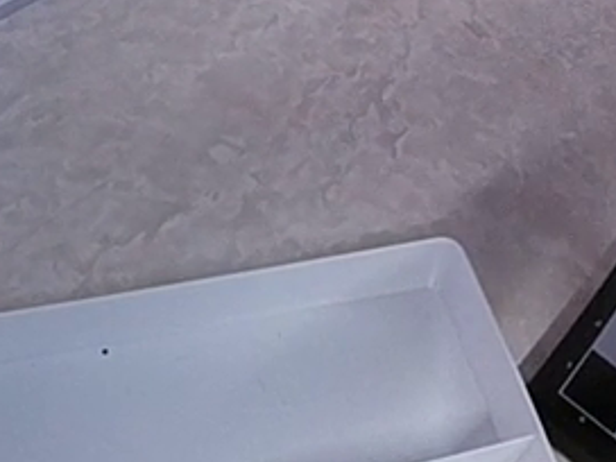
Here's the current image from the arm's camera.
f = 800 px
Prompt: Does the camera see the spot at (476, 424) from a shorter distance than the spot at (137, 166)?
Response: yes

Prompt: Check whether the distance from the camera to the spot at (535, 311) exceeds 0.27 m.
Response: yes

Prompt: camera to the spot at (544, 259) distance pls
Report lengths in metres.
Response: 0.422

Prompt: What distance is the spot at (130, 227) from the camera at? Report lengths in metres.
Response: 0.405

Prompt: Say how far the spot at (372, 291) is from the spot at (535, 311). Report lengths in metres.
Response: 0.088

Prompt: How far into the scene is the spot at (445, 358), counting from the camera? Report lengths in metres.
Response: 0.373

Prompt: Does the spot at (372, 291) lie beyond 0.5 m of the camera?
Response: no

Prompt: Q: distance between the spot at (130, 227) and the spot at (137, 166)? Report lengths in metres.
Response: 0.044

